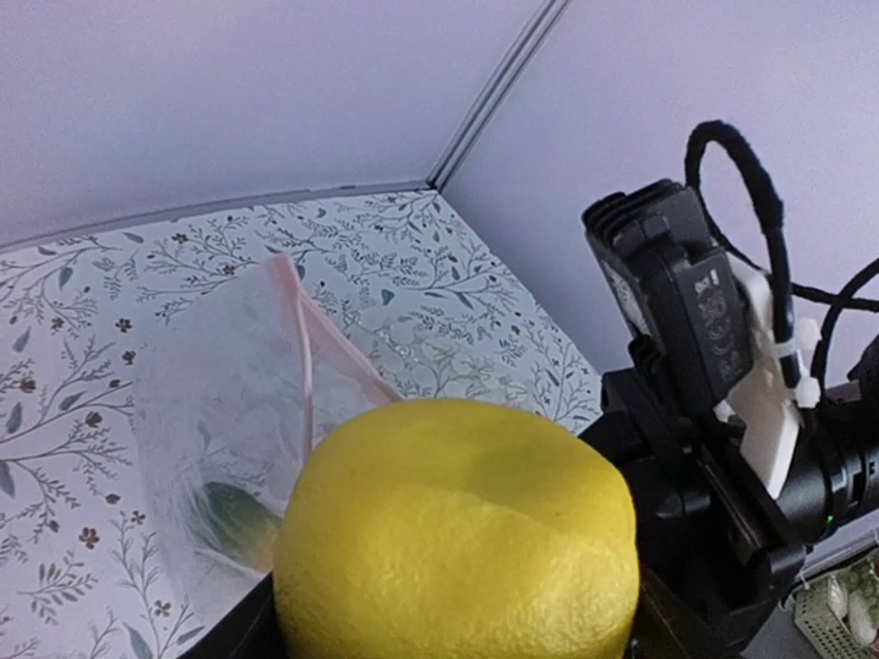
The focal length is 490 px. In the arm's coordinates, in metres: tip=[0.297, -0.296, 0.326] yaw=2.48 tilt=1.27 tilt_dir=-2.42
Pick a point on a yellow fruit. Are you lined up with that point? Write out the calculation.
Yellow fruit: at (457, 549)
Where the gripper would land if lowered vertically: (459, 589)
Error right in the image ~ -0.018 m
Error up in the image ~ -0.004 m
Image right, in the arm's axes = (cos(yaw), sin(yaw)) = (cos(2.48), sin(2.48)) = (-0.789, 0.614)
Image up, in the arm's axes = (-sin(yaw), cos(yaw)) = (-0.614, -0.789)
Move = error right * image right + error up * image up = -0.018 * (-0.789, 0.614) + (-0.004) * (-0.614, -0.789) = (0.017, -0.008) m
Target = tip + move = (0.297, -0.296) + (0.017, -0.008) = (0.314, -0.304) m
Length of the move = sqrt(0.017**2 + (-0.008)**2) = 0.019 m
Lined up (within 0.02 m)? 0.019 < 0.02, so yes
